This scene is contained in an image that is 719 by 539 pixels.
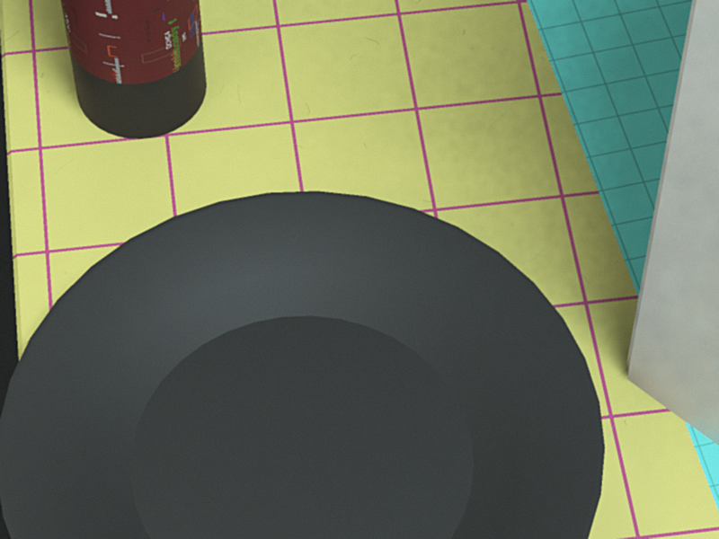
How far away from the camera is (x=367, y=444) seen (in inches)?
37.24

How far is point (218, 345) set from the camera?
973mm

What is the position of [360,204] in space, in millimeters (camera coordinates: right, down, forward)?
(1, -28, 991)

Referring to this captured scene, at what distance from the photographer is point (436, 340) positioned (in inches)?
38.21

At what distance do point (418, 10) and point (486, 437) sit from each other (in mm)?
237

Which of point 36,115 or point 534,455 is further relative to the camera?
point 36,115

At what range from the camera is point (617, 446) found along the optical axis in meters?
0.950

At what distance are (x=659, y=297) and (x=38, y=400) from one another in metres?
0.257

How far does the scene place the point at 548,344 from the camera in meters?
0.954

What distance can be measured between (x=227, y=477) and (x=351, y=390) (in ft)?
0.215

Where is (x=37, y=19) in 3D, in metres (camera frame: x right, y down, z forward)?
(-0.152, -0.118, 1.080)

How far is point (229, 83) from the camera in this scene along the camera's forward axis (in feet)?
3.471

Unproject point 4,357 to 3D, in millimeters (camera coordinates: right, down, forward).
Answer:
(-277, 69, 1785)

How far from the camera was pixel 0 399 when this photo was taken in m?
1.764

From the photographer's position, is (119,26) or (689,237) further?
(119,26)

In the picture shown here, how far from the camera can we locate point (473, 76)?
1.060 metres

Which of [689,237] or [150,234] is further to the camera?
[150,234]

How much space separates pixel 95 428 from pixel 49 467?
2.9 centimetres

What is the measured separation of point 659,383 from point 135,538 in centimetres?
22.5

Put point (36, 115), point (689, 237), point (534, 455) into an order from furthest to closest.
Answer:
point (36, 115), point (534, 455), point (689, 237)

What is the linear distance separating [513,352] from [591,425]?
51mm

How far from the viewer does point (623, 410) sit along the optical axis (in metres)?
0.959

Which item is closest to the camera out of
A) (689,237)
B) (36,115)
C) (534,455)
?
(689,237)
